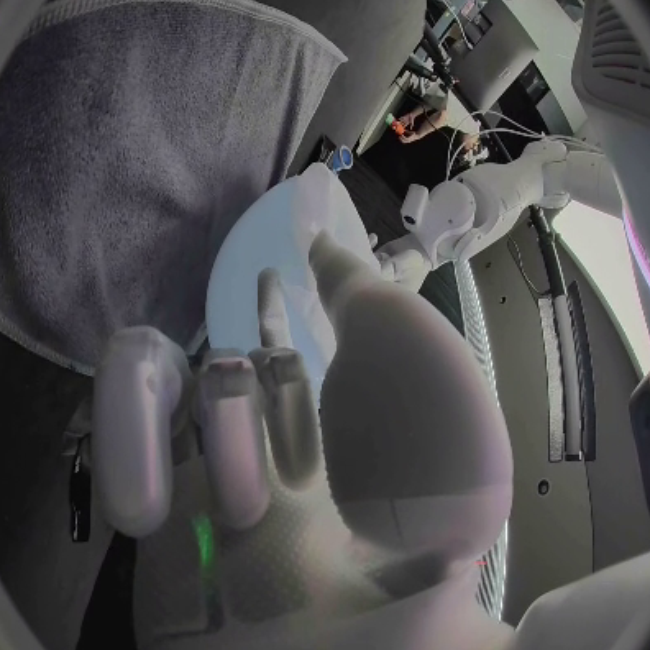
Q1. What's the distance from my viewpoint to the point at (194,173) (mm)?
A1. 105 mm.

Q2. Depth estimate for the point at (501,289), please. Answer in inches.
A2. 68.6 in.

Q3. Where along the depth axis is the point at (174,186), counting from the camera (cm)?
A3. 9.5 cm.

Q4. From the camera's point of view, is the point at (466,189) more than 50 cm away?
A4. No.

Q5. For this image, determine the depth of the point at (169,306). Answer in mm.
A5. 155 mm.

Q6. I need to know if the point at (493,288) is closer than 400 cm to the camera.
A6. Yes.

